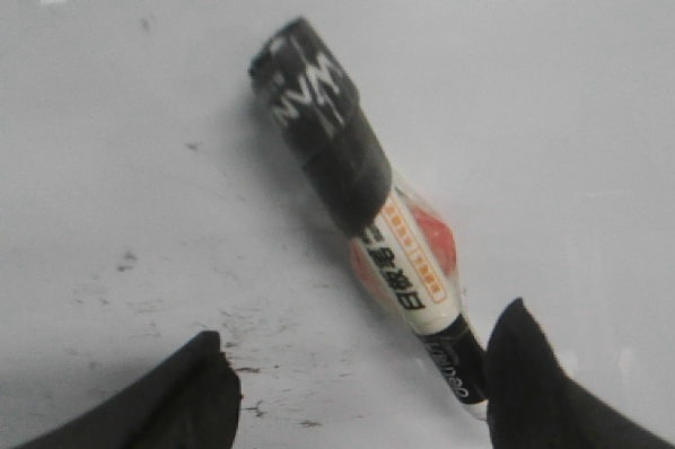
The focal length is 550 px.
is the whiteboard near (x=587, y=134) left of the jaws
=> no
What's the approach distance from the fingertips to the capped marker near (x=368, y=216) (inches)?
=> roughly 1.2 in
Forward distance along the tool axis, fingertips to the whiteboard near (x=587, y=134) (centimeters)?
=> roughly 5.7 cm
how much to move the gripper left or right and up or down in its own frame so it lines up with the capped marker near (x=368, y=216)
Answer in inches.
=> right 0.1 in; up 1.3 in
